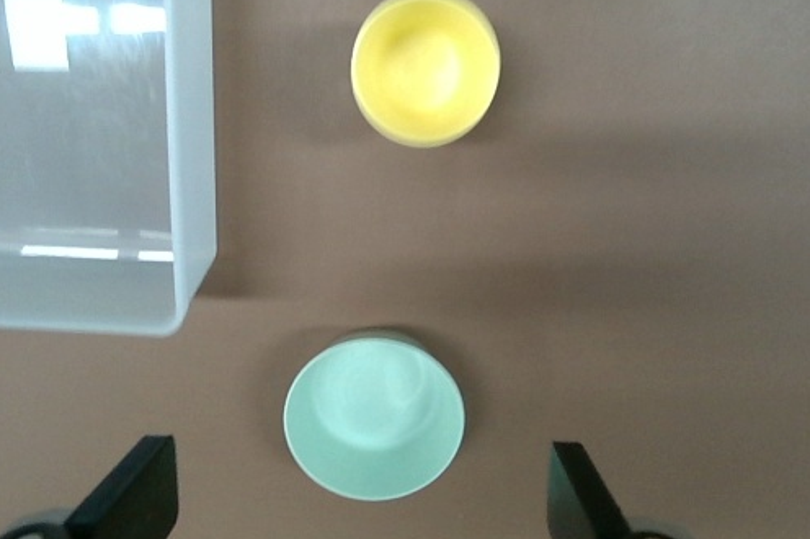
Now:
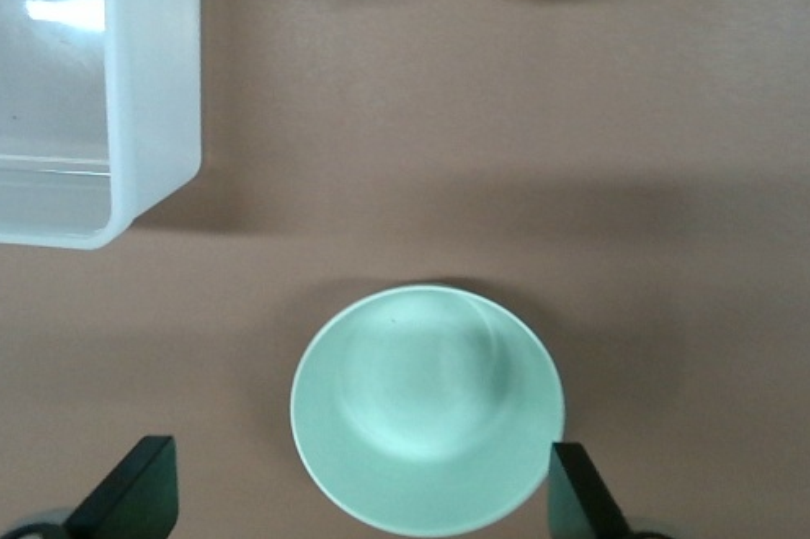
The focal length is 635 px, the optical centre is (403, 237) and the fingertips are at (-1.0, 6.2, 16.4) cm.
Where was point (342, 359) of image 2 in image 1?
[318, 385]
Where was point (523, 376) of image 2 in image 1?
[440, 395]
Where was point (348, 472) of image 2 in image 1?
[324, 460]
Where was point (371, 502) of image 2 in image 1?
[340, 479]
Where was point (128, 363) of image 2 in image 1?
[166, 388]
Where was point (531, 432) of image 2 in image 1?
[445, 431]
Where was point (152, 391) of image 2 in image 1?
[184, 407]
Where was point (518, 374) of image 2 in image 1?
[437, 394]
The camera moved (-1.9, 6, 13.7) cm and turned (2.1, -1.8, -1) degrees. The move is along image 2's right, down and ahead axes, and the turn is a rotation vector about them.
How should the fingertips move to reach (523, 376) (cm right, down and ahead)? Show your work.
Same point in image 1: (440, 395)
Lens distortion: small
Corrected for the turn = (440, 395) rotated by (-2.1, 1.8, 1) degrees = (458, 421)
Disparity in x = 458 - 523 = -65 px
Pixels from centre = 458 - 403 = 55 px
Depth = (focal length · move right - pixels from centre · move ahead) / disparity = (635 · (-1.9) - 55 · 13.7) / (-65) = (-1206.5 - 753.5) / (-65) = -1960 / (-65) = 30.2 cm
Right of the camera = (x - centre x) · depth / focal length = (523 - 403) · 30.2 / 635 = 5.7 cm
Down from the camera = (y - centre y) · depth / focal length = (376 - 237) · 30.2 / 635 = 6.6 cm
From the fingertips = (right, down, depth) - fingertips = (5.7, 6.6, 30.2) - (-1.0, 6.2, 16.4) = (6.7, 0.4, 13.8) cm
Would closing now pinch that exact spot? no
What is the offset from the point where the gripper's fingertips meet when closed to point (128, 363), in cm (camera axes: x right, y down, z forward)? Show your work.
Same point in image 1: (166, 388)
Lens distortion: small
Corrected for the turn = (166, 388) rotated by (-2.1, 1.8, 1) degrees = (184, 407)
Disparity in x = 184 - 128 = 56 px
Pixels from centre = 184 - 403 = -219 px
Depth = (focal length · move right - pixels from centre · move ahead) / disparity = (635 · (-1.9) - (-219) · 13.7) / 56 = (-1206.5 - (-3000.3)) / 56 = 1793.8 / 56 = 32.0 cm
Right of the camera ≈ -14.0 cm
Down from the camera ≈ 6.4 cm
From the fingertips = (right, down, depth) - fingertips = (-14.0, 6.4, 32.0) - (-1.0, 6.2, 16.4) = (-13.0, 0.2, 15.6) cm
Would closing now pinch that exact spot? no
